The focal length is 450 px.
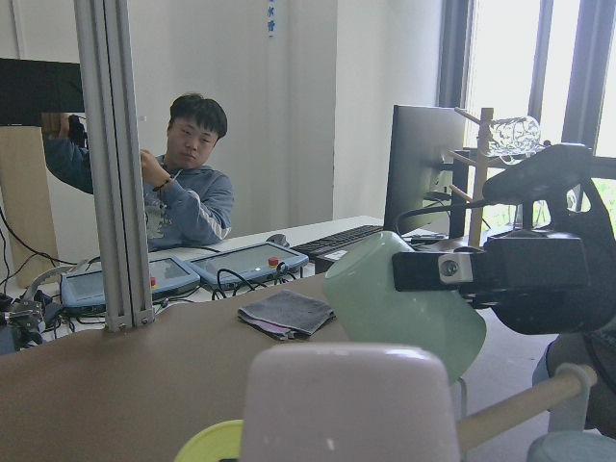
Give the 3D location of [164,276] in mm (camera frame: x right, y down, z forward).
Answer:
(-360, 107, 1117)

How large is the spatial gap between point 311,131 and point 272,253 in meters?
1.418

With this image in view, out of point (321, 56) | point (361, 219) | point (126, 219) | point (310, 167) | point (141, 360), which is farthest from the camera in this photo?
point (310, 167)

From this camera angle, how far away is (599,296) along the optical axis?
0.895 ft

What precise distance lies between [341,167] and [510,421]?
2376mm

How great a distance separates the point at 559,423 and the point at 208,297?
0.889m

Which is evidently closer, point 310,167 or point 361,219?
point 361,219

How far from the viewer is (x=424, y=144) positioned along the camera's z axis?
3.714ft

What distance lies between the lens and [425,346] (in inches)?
9.87

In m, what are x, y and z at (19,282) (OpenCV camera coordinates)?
(-0.718, 0.122, 1.111)

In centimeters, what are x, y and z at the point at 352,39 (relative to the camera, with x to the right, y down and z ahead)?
(23.7, -103.8, 239.8)

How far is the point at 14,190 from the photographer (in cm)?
106.7

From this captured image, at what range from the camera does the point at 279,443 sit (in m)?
0.079

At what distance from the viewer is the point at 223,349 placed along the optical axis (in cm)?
62.4

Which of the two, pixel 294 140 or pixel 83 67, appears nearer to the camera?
pixel 83 67

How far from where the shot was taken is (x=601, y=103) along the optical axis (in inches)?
90.55

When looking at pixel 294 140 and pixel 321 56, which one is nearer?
pixel 321 56

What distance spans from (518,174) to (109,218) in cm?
53.0

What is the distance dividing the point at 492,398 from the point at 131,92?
60.2 centimetres

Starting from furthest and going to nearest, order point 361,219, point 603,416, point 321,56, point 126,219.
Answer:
point 321,56
point 361,219
point 126,219
point 603,416

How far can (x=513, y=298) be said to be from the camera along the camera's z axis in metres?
0.277

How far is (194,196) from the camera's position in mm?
1428

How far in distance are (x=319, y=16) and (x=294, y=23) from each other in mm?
171
